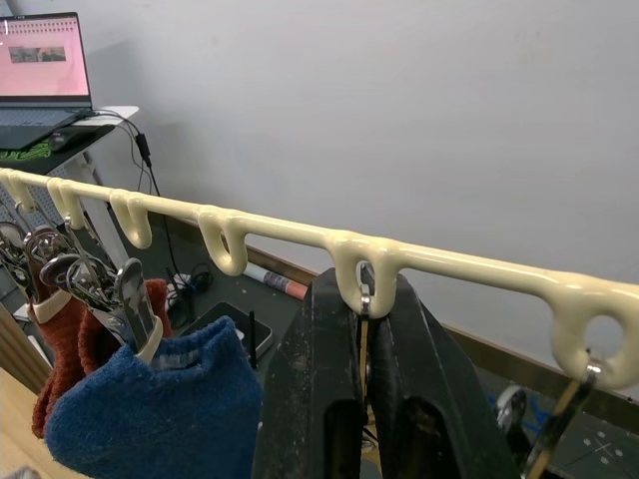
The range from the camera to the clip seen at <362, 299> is 7.5 centimeters.
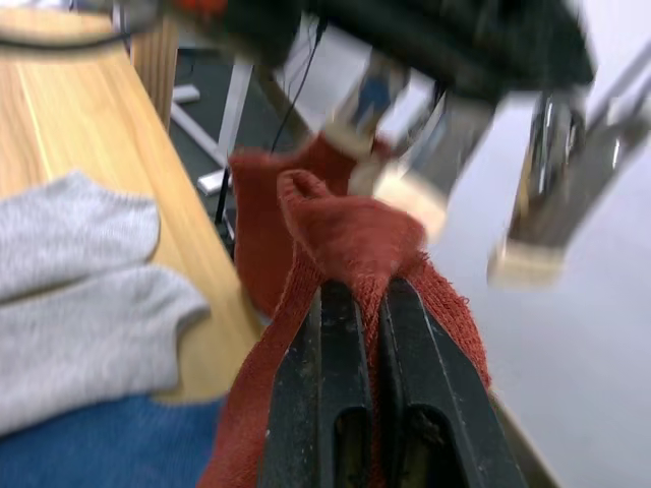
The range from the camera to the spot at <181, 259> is 28.5 centimeters.
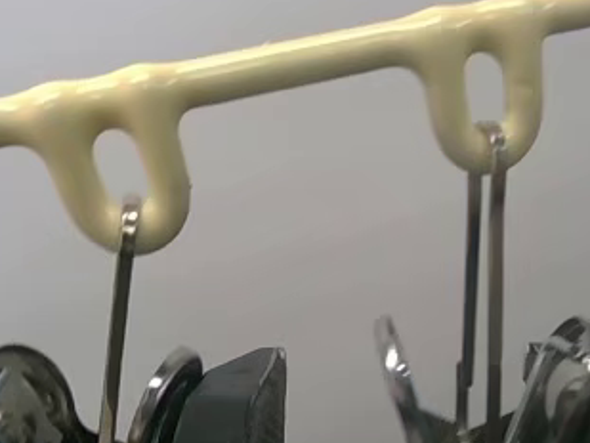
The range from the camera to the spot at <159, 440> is 7.5 centimeters.
